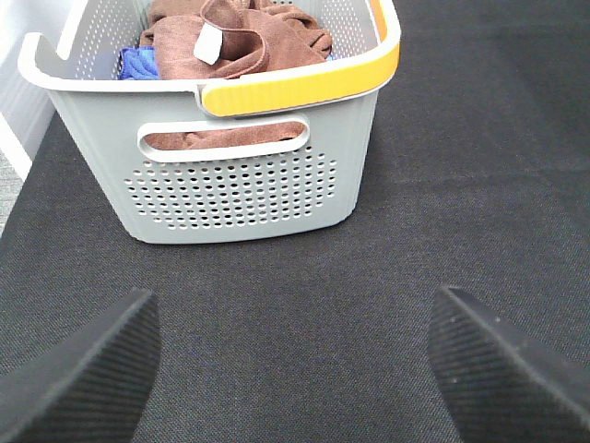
the grey perforated basket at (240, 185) lateral offset from jaws: 4 centimeters left
the small white tag lateral offset from jaws: 8 centimeters left
the blue cloth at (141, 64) lateral offset from jaws: 16 centimeters left
